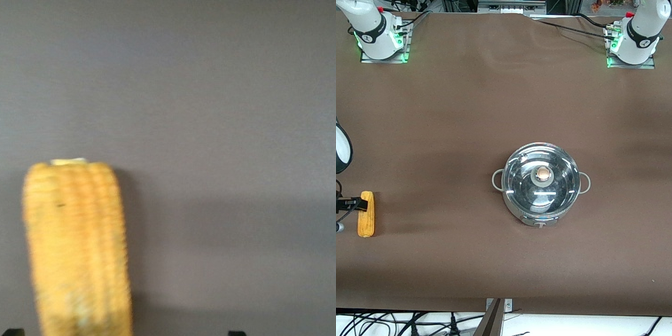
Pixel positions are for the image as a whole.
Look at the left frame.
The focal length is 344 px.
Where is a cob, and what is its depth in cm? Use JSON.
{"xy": [80, 306], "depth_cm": 15.4}
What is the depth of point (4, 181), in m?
0.202
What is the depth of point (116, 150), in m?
0.197
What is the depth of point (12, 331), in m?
0.143
